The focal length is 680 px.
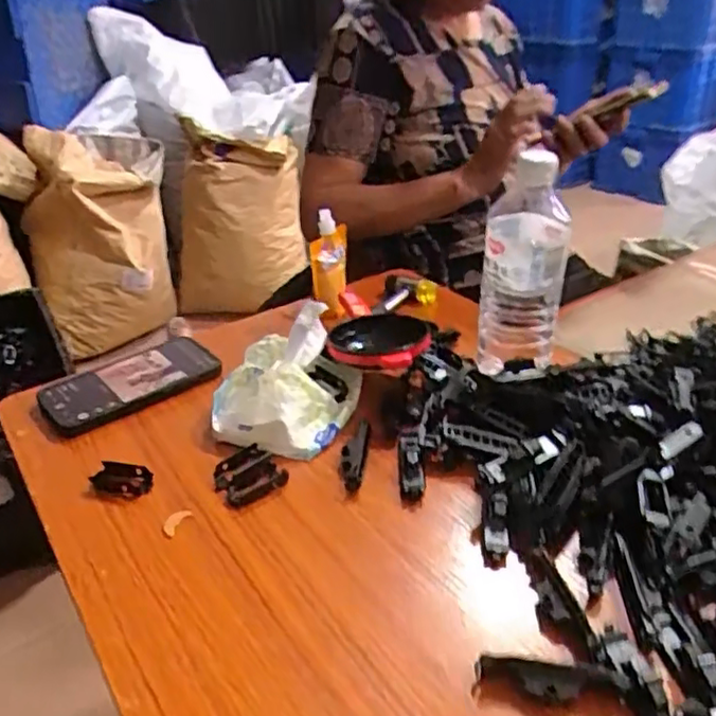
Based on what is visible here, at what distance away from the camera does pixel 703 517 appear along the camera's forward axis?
43.5 centimetres

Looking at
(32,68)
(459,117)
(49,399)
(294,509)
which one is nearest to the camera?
(294,509)

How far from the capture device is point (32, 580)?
1314mm

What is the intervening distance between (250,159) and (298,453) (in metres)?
1.646

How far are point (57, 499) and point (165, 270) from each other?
1663 mm

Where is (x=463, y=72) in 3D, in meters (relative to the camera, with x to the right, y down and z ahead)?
(0.150, -0.406, 0.967)

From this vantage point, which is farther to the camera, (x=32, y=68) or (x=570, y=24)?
(x=570, y=24)

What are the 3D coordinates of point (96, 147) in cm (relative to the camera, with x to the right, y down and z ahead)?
(-88.3, -71.1, 229.6)

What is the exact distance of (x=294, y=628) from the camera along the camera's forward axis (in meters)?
0.423

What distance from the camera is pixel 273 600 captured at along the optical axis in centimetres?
44.3

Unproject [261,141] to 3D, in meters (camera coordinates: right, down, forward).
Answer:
(-0.297, -0.663, 2.079)

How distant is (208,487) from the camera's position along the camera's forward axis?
532 mm

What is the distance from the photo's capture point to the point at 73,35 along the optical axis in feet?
7.914

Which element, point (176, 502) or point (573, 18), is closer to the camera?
point (176, 502)

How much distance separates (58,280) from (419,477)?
1802 millimetres

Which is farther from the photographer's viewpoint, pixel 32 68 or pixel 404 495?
pixel 32 68

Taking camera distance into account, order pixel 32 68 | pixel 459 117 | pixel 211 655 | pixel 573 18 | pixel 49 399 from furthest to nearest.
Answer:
pixel 573 18, pixel 32 68, pixel 459 117, pixel 49 399, pixel 211 655

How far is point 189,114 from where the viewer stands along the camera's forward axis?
2.292 m

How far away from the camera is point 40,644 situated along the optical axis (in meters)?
1.166

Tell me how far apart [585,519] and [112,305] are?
5.956 feet

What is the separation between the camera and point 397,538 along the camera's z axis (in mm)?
483

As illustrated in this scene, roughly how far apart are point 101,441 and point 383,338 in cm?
28.9

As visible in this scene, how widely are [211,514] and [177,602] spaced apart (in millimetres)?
82
